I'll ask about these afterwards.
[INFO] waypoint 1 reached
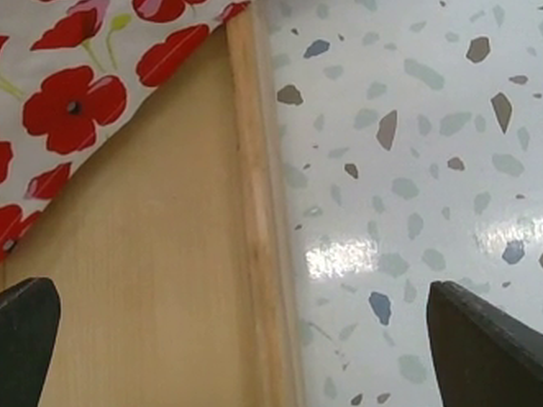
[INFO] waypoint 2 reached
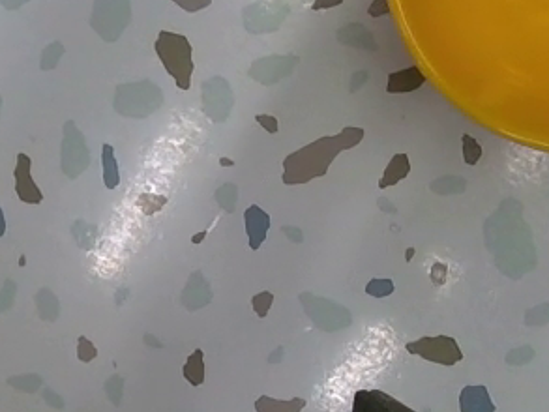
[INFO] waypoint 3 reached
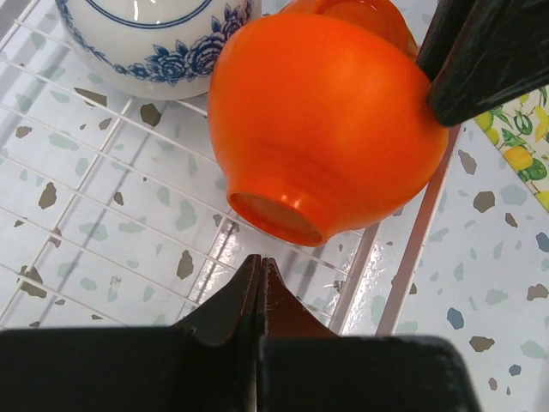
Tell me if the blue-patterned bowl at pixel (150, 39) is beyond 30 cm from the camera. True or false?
False

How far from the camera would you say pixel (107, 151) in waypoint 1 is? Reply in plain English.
I'd say 47.5 cm.

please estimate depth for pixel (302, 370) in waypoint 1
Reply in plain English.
Looks like 41.7 cm.

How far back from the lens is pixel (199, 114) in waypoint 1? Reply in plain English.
46.0 cm, roughly.

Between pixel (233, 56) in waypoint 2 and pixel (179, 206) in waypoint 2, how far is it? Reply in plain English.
approx 5.6 cm

